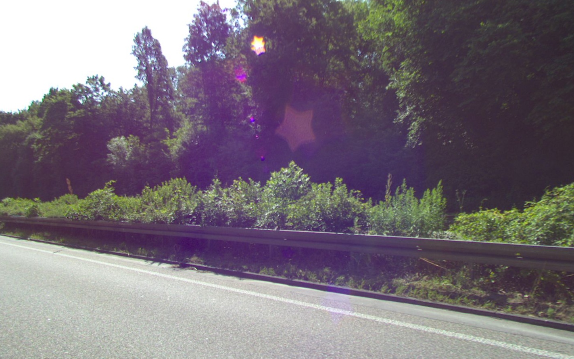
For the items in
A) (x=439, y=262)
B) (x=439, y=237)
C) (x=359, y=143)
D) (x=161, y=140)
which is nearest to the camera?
(x=439, y=262)

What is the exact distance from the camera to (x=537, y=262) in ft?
17.2

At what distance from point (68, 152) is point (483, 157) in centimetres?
4819

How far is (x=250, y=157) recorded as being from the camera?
32.9 meters

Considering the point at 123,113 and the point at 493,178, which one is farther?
the point at 123,113

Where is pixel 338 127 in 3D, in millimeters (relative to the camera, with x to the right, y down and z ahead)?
(3921, -3815, 31234)

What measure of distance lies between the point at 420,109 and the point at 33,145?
57.8 meters

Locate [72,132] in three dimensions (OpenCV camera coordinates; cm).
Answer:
(-2833, -598, 5208)

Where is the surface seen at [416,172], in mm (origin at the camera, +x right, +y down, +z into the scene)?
(7559, -377, 23870)

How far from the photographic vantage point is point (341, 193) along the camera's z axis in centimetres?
787

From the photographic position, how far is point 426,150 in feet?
85.8

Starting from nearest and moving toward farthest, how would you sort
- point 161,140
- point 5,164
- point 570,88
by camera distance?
point 570,88, point 161,140, point 5,164

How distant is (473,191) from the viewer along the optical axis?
71.5 feet

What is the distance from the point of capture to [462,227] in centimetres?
693

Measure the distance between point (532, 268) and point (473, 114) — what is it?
19.9 m

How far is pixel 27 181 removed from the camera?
59.2m

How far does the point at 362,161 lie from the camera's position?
27369 mm

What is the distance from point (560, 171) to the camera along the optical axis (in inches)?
831

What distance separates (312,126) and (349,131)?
189 inches

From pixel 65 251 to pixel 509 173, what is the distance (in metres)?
20.3

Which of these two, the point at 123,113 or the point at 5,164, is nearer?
the point at 123,113

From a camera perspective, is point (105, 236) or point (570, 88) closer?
point (105, 236)

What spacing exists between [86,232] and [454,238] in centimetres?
1235
